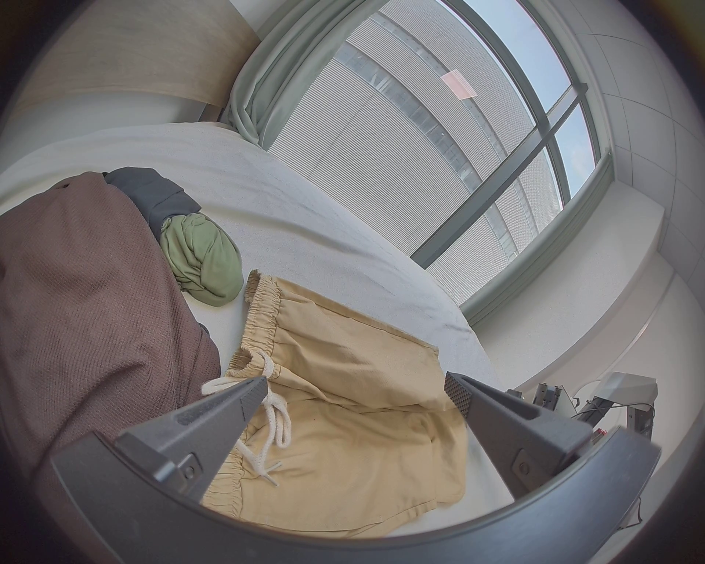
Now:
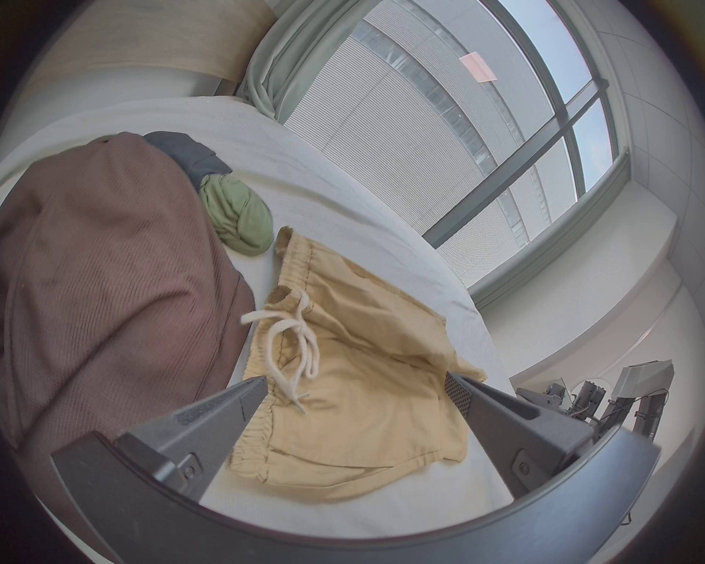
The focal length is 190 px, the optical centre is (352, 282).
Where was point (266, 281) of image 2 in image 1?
[234, 335]
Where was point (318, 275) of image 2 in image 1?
[286, 332]
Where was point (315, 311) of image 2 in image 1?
[283, 376]
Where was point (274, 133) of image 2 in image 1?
[256, 160]
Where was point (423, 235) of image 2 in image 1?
[412, 255]
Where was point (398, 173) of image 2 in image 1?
[384, 195]
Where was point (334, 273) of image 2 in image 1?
[304, 329]
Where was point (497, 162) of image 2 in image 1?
[481, 177]
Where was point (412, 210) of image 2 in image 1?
[400, 232]
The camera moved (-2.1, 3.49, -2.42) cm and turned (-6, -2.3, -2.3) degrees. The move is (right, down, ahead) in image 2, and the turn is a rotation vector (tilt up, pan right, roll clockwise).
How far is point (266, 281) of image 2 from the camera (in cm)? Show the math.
Same point in image 1: (234, 335)
Lens distortion: too large to triangulate
Depth ≈ 22.2 cm
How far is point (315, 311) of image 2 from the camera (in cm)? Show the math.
Same point in image 1: (283, 376)
Lens distortion: too large to triangulate
Depth ≈ 18.0 cm
